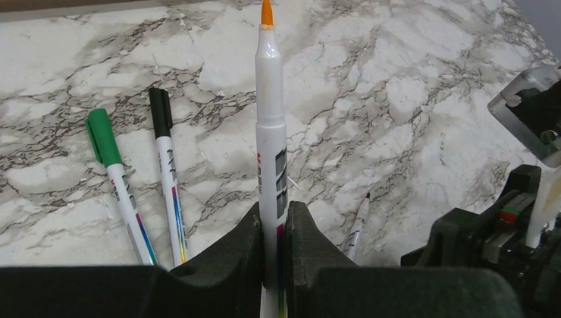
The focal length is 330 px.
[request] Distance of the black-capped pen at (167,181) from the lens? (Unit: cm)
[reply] The depth is 22 centimetres.
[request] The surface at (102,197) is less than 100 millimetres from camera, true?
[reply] no
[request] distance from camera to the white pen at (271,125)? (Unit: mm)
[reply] About 101 millimetres from the camera.
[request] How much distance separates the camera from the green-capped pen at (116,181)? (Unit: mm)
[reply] 212 millimetres, roughly.
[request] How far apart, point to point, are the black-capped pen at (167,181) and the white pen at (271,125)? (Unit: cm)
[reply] ~15 centimetres
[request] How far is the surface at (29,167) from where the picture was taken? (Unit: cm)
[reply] The surface at (29,167) sits about 21 centimetres away.
